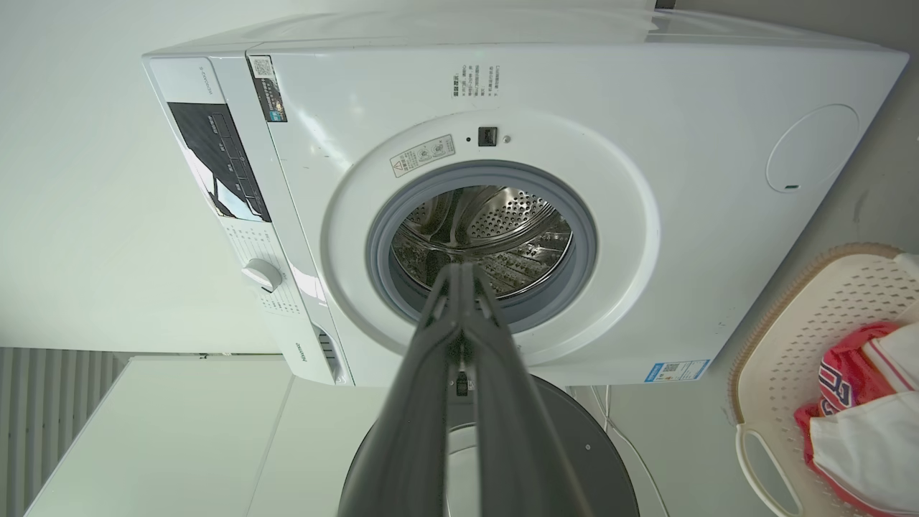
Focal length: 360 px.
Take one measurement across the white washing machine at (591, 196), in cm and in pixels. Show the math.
True size ≈ 81.3 cm
Edges: (206, 196), (823, 196)
Size in the image = 823 − 206 = 617 px
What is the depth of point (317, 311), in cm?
57.8
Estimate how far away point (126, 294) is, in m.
1.43
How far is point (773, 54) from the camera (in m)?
0.34
